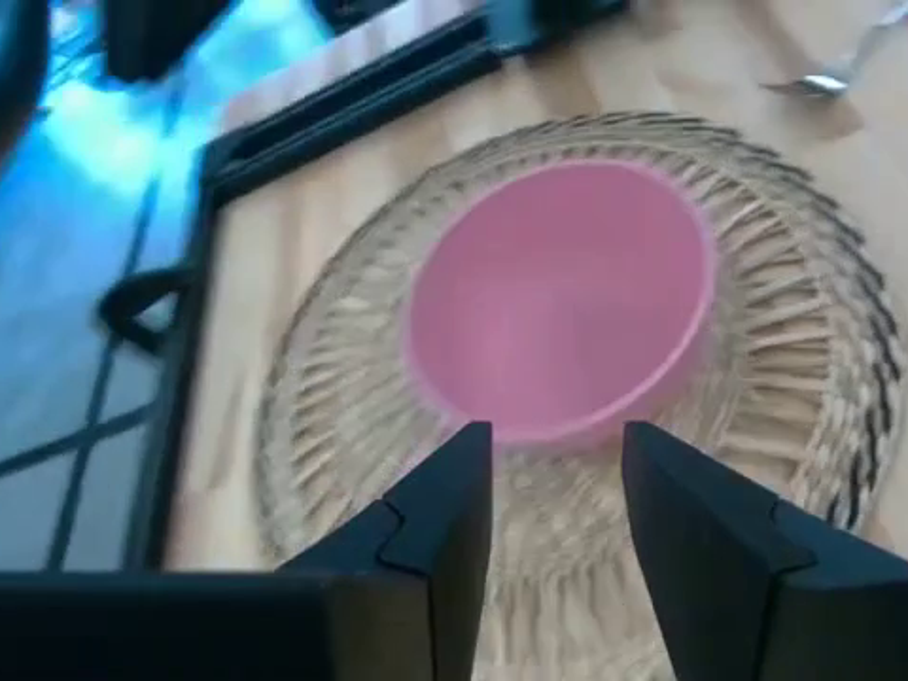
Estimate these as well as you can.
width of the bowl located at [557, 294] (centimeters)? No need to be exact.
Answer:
15
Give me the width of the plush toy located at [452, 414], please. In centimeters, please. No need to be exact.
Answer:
Not in frame.
